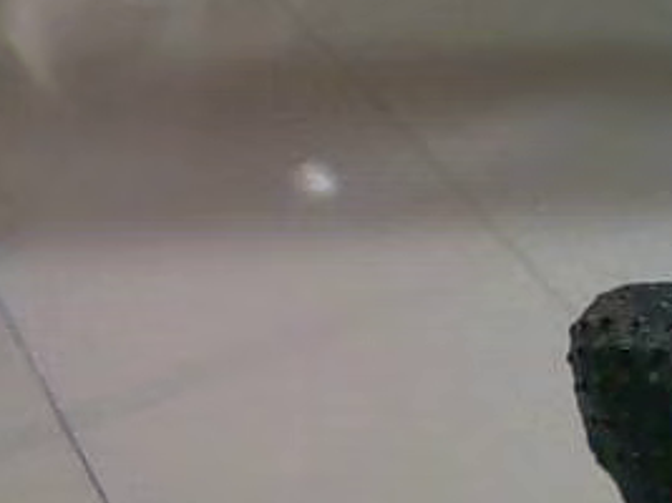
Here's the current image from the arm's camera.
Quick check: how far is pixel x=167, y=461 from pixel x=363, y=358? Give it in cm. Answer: 20.8 cm
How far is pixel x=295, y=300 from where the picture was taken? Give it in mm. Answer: 949 mm
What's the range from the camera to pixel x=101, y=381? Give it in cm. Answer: 84.7 cm
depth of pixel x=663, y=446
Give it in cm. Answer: 8.7 cm
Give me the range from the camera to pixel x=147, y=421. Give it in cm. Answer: 83.5 cm
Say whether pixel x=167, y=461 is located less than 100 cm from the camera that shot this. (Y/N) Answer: Y
